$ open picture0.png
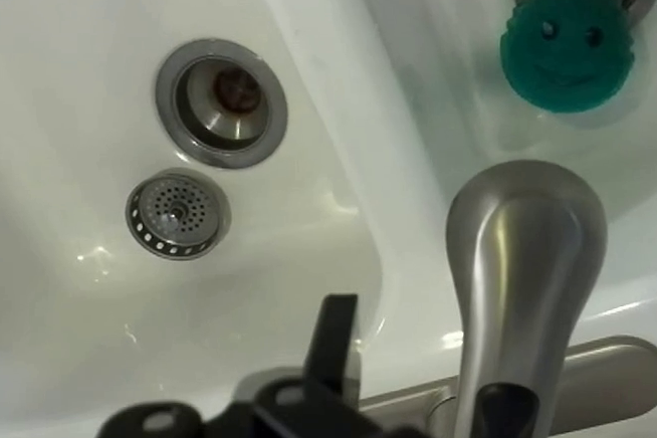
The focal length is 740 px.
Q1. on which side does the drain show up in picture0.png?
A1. left

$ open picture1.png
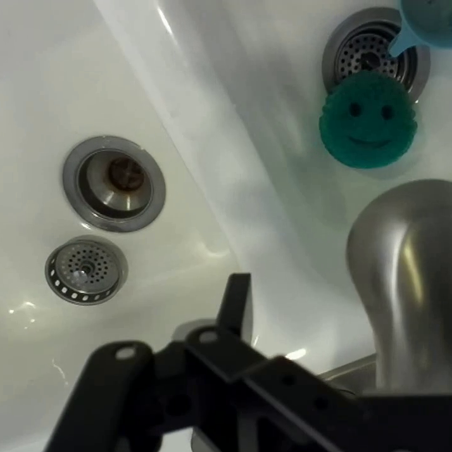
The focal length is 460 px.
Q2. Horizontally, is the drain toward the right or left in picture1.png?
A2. right

